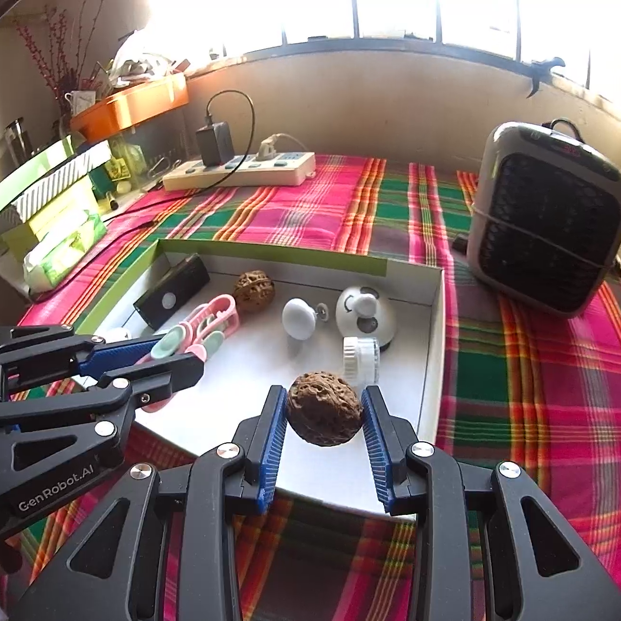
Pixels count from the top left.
Operator: Tell which is farther away: the box seen at (202, 417) or the brown wrinkled walnut seen at (324, 412).
Robot: Farther: the box
Operator: Compute the norm of the vector from the box seen at (202, 417) to the brown wrinkled walnut seen at (324, 412). Report lengths in m.
Robot: It comes to 0.09 meters.
Operator: Tell me if the brown wrinkled walnut seen at (324, 412) would slide into a 0.06 meters opening without touching the sides. (Y/N)
Robot: Y.
